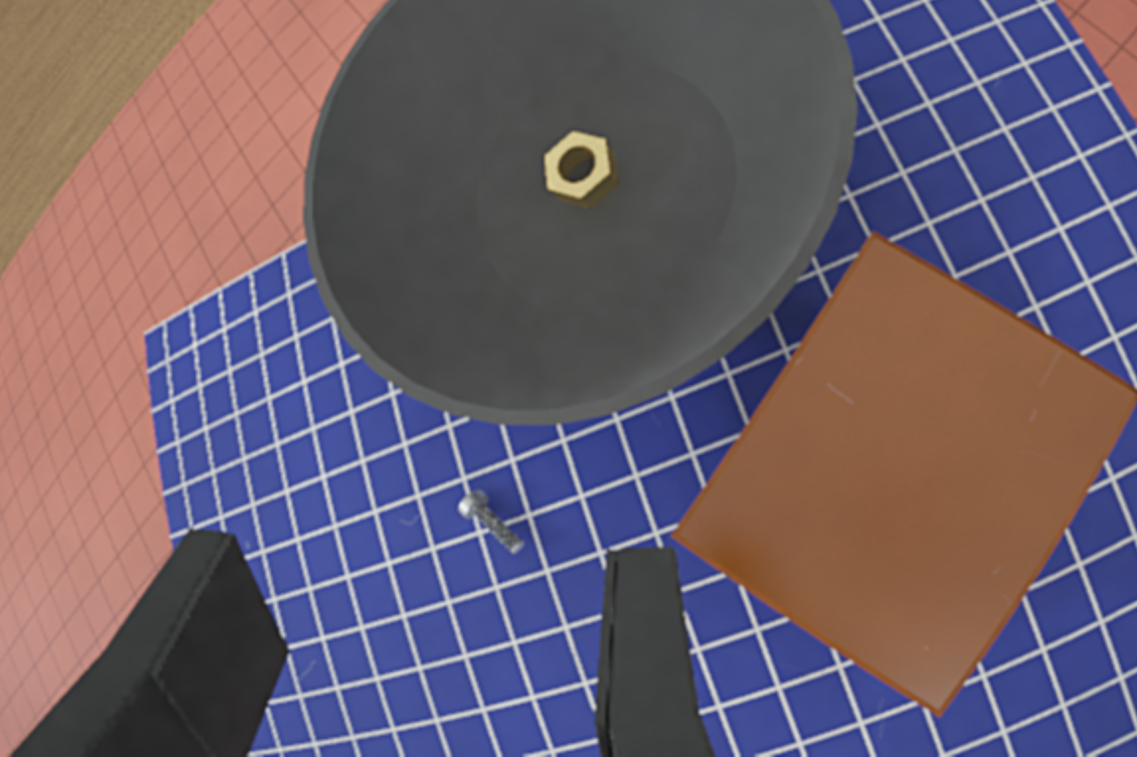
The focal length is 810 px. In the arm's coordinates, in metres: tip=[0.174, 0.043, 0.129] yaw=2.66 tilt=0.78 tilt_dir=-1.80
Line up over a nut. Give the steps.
Nut: pixel (574, 157)
Going straight down, the gripper lands at: (630, 572)
Error right in the picture ~ -0.011 m
Error up in the picture ~ 0.104 m
Picture right, in the arm's axes = (cos(yaw), sin(yaw)) = (cos(2.66), sin(2.66)) = (-0.886, 0.463)
Picture up, in the arm's axes = (-sin(yaw), cos(yaw)) = (-0.463, -0.886)
Move = error right * picture right + error up * picture up = -0.011 * (-0.886, 0.463) + 0.104 * (-0.463, -0.886) = (-0.038, -0.097) m
Target = tip + move = (0.174, 0.043) + (-0.038, -0.097) = (0.136, -0.054) m
Distance to move = sqrt((-0.038)**2 + (-0.097)**2) = 0.104 m
Lined up before moving (within 0.02 m)? 0.104 >= 0.02, so no
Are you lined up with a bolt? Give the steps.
Bolt: pixel (489, 518)
Going straight down, the gripper lands at: (630, 572)
Error right in the picture ~ -0.034 m
Error up in the picture ~ 0.013 m
Picture right, in the arm's axes = (cos(yaw), sin(yaw)) = (cos(2.66), sin(2.66)) = (-0.886, 0.463)
Picture up, in the arm's axes = (-sin(yaw), cos(yaw)) = (-0.463, -0.886)
Move = error right * picture right + error up * picture up = -0.034 * (-0.886, 0.463) + 0.013 * (-0.463, -0.886) = (0.024, -0.027) m
Target = tip + move = (0.174, 0.043) + (0.024, -0.027) = (0.198, 0.016) m
Distance to move = sqrt(0.024**2 + (-0.027)**2) = 0.036 m
Lined up (within 0.02 m)? 0.036 >= 0.02, so no
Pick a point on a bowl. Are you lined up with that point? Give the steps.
Bowl: pixel (540, 62)
Going straight down, the gripper lands at: (630, 572)
Error right in the picture ~ -0.023 m
Error up in the picture ~ 0.134 m
Picture right, in the arm's axes = (cos(yaw), sin(yaw)) = (cos(2.66), sin(2.66)) = (-0.886, 0.463)
Picture up, in the arm's axes = (-sin(yaw), cos(yaw)) = (-0.463, -0.886)
Move = error right * picture right + error up * picture up = -0.023 * (-0.886, 0.463) + 0.134 * (-0.463, -0.886) = (-0.042, -0.129) m
Target = tip + move = (0.174, 0.043) + (-0.042, -0.129) = (0.132, -0.086) m
Distance to move = sqrt((-0.042)**2 + (-0.129)**2) = 0.136 m
Lined up (within 0.02 m)? 0.136 >= 0.02, so no
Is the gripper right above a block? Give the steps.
Block: pixel (908, 473)
Going straight down, the gripper lands at: (630, 572)
Error right in the picture ~ 0.062 m
Error up in the picture ~ 0.018 m
Picture right, in the arm's axes = (cos(yaw), sin(yaw)) = (cos(2.66), sin(2.66)) = (-0.886, 0.463)
Picture up, in the arm's axes = (-sin(yaw), cos(yaw)) = (-0.463, -0.886)
Move = error right * picture right + error up * picture up = 0.062 * (-0.886, 0.463) + 0.018 * (-0.463, -0.886) = (-0.063, 0.013) m
Target = tip + move = (0.174, 0.043) + (-0.063, 0.013) = (0.111, 0.056) m
Distance to move = sqrt((-0.063)**2 + 0.013**2) = 0.064 m
Lined up (within 0.02 m)? 0.064 >= 0.02, so no
